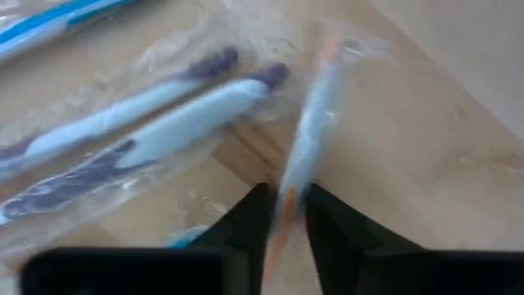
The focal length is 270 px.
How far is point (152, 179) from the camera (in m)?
0.092
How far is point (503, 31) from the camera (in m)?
0.102
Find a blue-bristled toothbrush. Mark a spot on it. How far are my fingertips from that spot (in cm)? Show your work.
Where the fingertips would meet: pixel (288, 194), depth ≈ 10.9 cm
Blue-bristled toothbrush: pixel (166, 135), depth ≈ 8.7 cm
Ahead = object depth − fingertip depth = 8.7 − 10.9 = -2.2 cm
Right of the fingertips ≈ -4.2 cm
Down from the fingertips ≈ -2.3 cm
Distance = √(ahead² + right² + down²) = √((-2.2)² + (-4.2)² + (-2.3)²) = 5.3 cm
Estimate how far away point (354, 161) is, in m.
0.100
